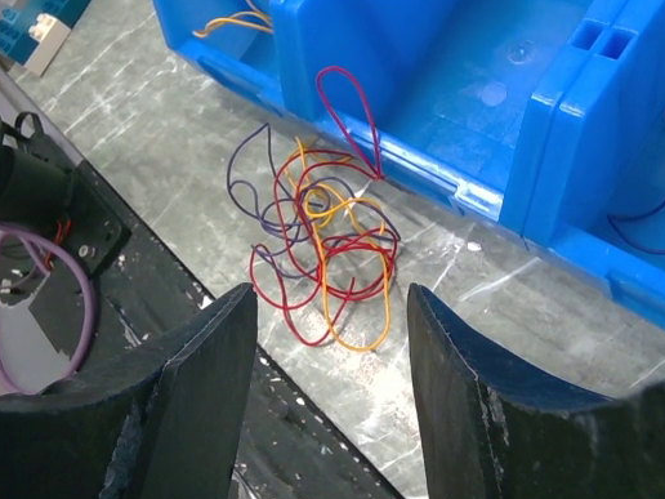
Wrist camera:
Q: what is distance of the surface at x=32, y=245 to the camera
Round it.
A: Around 18 in.
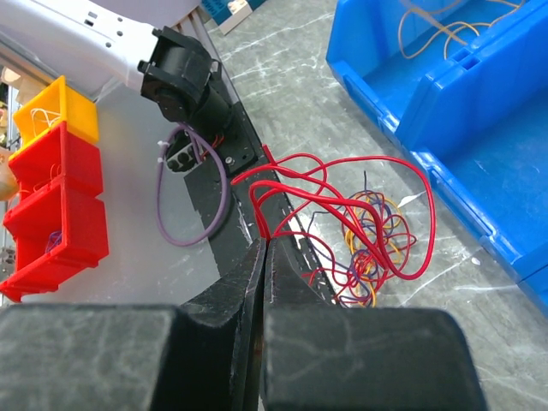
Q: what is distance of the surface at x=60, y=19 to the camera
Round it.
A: Around 13 in.
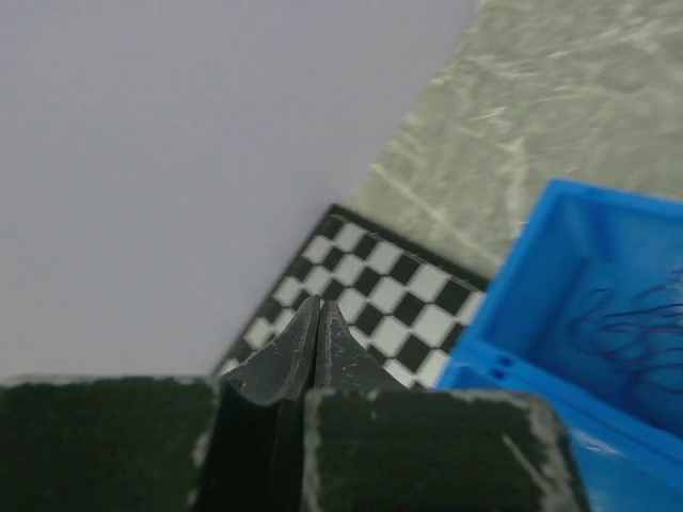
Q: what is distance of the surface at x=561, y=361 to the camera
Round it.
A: Around 14 in.
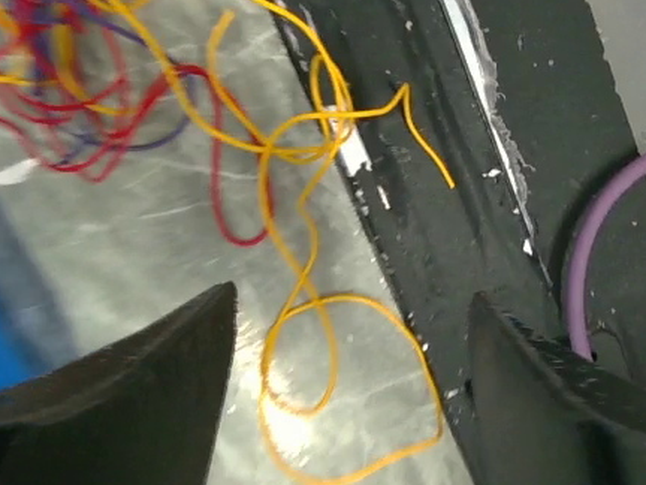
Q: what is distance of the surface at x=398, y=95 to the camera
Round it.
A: Around 9 in.
